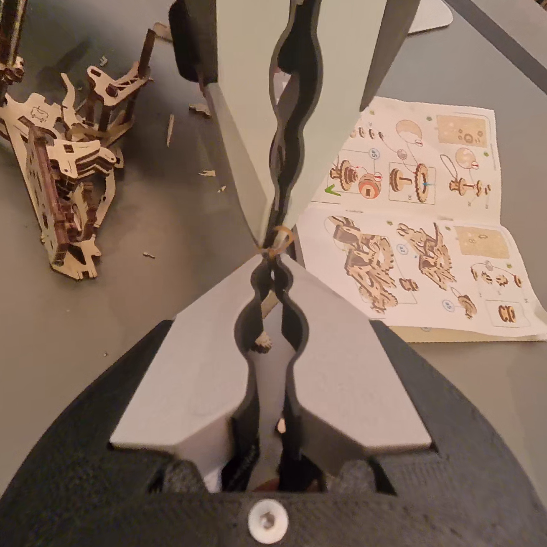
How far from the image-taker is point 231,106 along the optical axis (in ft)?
0.391

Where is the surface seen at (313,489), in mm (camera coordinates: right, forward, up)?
(17, 139, -93)

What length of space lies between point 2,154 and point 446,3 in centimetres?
47.4

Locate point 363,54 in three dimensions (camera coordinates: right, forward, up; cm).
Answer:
(3.3, 12.8, 8.0)

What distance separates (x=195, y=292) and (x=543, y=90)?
43.0 cm

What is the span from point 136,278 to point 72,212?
40 mm

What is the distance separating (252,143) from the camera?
0.125m

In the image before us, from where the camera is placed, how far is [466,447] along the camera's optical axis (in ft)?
0.205

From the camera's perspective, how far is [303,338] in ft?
0.314

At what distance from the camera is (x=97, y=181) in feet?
0.597

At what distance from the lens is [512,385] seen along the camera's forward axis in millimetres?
191

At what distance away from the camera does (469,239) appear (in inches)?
8.95

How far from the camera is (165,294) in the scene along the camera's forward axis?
16.4 centimetres

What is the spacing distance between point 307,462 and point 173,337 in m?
0.095

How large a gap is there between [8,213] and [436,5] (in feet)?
1.496

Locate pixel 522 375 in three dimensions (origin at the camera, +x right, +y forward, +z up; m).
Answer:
(0.146, 0.196, -0.061)

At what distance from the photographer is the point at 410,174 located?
0.233 m
